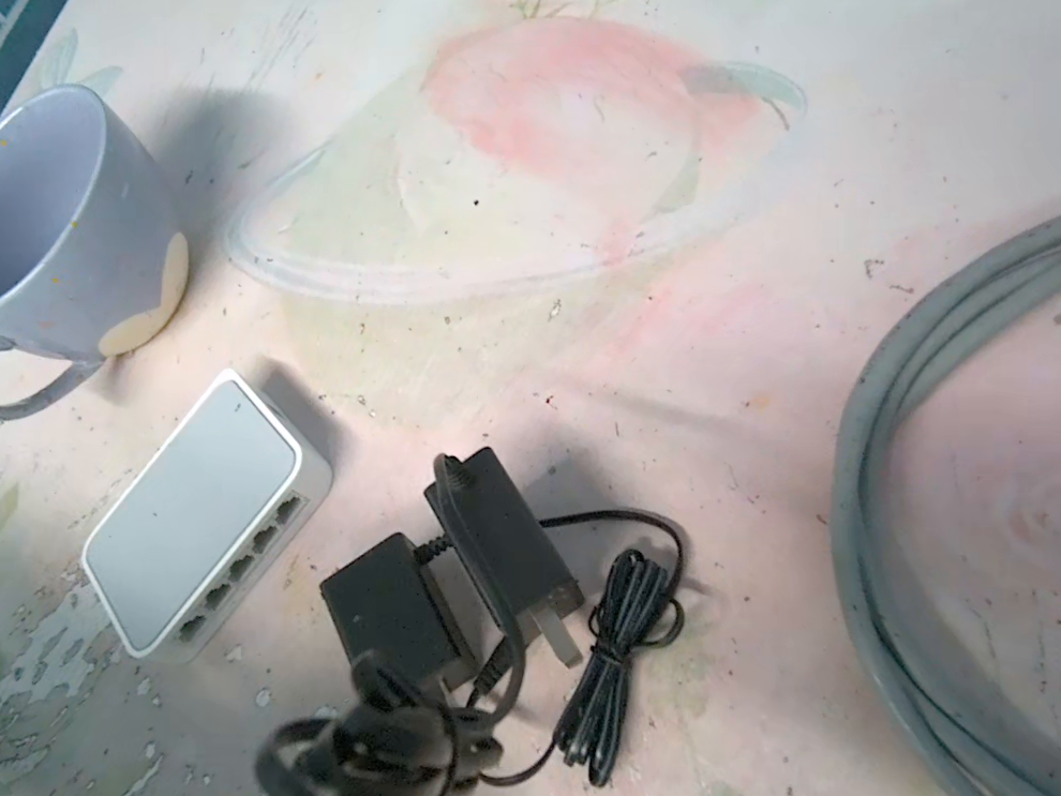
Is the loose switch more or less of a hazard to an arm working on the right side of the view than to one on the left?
less
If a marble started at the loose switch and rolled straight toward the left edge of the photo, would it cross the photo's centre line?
no
